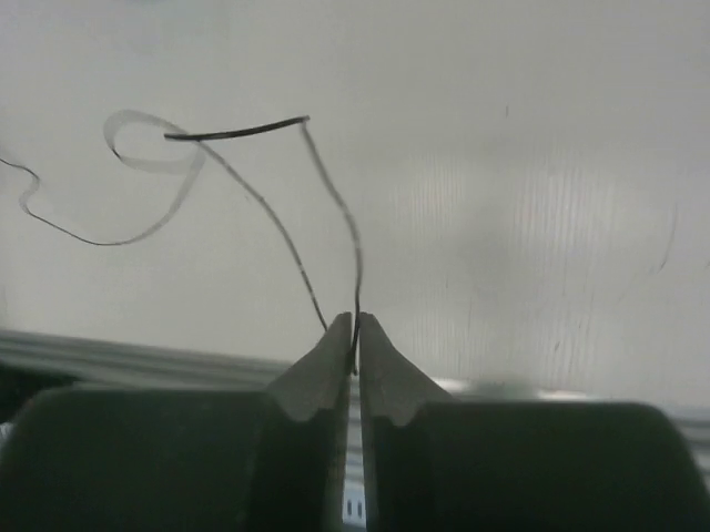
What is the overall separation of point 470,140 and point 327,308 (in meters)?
0.198

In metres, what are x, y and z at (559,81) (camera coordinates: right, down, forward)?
(0.157, -0.147, 0.331)

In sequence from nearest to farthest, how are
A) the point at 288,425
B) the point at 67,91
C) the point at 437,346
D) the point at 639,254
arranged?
the point at 288,425 < the point at 639,254 < the point at 437,346 < the point at 67,91

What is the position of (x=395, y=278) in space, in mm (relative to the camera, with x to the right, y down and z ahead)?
(35, 6, 393)

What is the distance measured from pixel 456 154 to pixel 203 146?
0.813 feet

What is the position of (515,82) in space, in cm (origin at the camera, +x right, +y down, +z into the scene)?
(12.6, -15.0, 34.0)

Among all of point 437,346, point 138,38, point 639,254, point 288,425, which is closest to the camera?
point 288,425

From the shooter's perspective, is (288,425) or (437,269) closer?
(288,425)

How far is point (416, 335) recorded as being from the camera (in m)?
0.395

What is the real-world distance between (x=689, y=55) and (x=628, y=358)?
0.748 feet

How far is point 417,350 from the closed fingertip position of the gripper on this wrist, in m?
0.260

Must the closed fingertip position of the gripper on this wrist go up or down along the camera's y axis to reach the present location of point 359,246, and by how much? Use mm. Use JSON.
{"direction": "up", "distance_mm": 41}

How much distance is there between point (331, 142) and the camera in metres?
0.391

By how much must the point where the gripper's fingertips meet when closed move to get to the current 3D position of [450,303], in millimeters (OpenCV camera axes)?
(85, 10, 232)

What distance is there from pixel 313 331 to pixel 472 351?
15.1cm

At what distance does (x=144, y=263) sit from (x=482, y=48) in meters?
0.395

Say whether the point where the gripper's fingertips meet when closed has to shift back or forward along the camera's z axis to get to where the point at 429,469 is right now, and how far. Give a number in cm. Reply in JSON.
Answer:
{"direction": "back", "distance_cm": 11.4}

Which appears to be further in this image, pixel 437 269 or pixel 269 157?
pixel 269 157

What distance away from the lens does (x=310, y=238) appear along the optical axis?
41.1 centimetres

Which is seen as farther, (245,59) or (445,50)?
(245,59)

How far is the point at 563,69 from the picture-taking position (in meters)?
0.329

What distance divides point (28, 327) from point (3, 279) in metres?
0.068

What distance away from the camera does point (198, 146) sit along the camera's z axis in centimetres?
43.2

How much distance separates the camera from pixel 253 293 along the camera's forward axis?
17.26 inches

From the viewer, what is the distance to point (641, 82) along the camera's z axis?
0.316m

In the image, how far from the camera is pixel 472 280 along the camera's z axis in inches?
14.69

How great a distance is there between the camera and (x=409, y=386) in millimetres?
82
